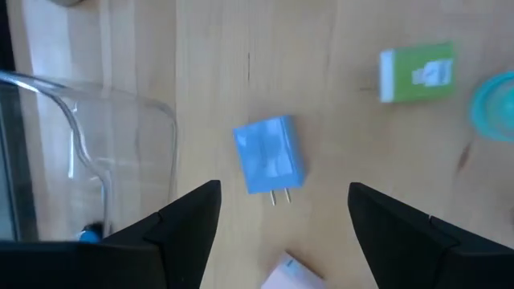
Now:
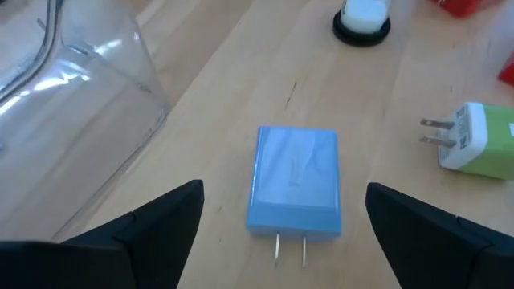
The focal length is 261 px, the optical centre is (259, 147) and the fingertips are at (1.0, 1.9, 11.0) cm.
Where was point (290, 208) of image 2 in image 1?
[269, 178]
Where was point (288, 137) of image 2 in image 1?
[252, 134]
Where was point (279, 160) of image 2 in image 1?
[252, 152]
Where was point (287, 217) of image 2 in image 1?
[270, 183]
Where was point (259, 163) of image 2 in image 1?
[241, 158]
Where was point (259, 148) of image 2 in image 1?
[237, 147]
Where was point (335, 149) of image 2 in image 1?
[283, 132]
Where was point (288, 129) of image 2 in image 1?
[250, 127]
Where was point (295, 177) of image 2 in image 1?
[265, 159]
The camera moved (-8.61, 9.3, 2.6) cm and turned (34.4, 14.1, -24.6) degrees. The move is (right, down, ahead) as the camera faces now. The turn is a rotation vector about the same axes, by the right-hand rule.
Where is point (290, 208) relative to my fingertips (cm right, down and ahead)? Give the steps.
Match in image 1: (269, 178)
Lens distortion: small
Without the rotation = (269, 178) rotated by (-34.4, -14.1, 24.6) degrees = (135, 359)
Parallax in x = 135 − 290 = -155 px
Pixels from centre = 135 − 259 = -124 px
Depth = (focal length × move right − pixels from centre × move ahead) / parallax = (261 × (-8.61) − (-124) × 2.6) / (-155) = (-2247.21 − (-322.4)) / (-155) = -1924.81 / (-155) = 12.4 cm
Right of the camera = (x − centre x) × depth / focal length = (290 − 259) × 12.4 / 261 = 1.5 cm
Down from the camera = (y − centre y) × depth / focal length = (208 − 147) × 12.4 / 261 = 2.9 cm
Offset = (right, down, depth) − fingertips = (1.5, 2.9, 12.4) − (1.0, 1.9, 11.0) = (0.5, 1.0, 1.4) cm
Would the fingertips close on that exact spot? maybe
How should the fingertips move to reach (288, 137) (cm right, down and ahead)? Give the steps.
Match in image 1: (252, 134)
Lens distortion: small
Without the rotation = (252, 134) rotated by (-34.4, -14.1, 24.6) degrees = (148, 287)
Parallax in y = 287 − 137 = 150 px
Pixels from centre = 287 − 147 = 140 px
Depth = (focal length × move down − pixels from centre × move ahead) / parallax = (261 × 9.3 − 140 × 2.6) / 150 = (2427.3 − 364) / 150 = 2063.3 / 150 = 13.8 cm
Right of the camera = (x − centre x) × depth / focal length = (288 − 259) × 13.8 / 261 = 1.5 cm
Down from the camera = (y − centre y) × depth / focal length = (137 − 147) × 13.8 / 261 = -0.5 cm
Offset = (right, down, depth) − fingertips = (1.5, -0.5, 13.8) − (1.0, 1.9, 11.0) = (0.5, -2.4, 2.8) cm
Would the fingertips close on that exact spot? no
